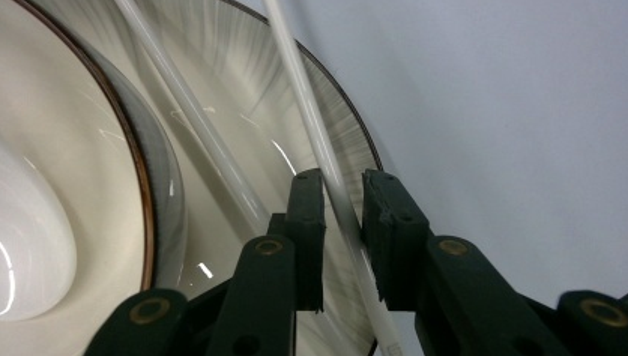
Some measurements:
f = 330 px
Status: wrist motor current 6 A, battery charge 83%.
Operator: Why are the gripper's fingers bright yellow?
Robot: The gripper's fingers are actually black, not bright yellow.
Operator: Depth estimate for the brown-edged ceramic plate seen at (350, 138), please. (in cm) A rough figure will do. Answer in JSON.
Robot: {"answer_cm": 10}
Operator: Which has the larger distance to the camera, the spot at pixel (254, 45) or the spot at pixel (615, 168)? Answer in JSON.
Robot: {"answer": "spot at pixel (615, 168)"}
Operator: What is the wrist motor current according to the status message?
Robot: 6 A
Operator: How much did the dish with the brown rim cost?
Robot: Can't tell from the photo.
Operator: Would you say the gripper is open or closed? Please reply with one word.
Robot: Open
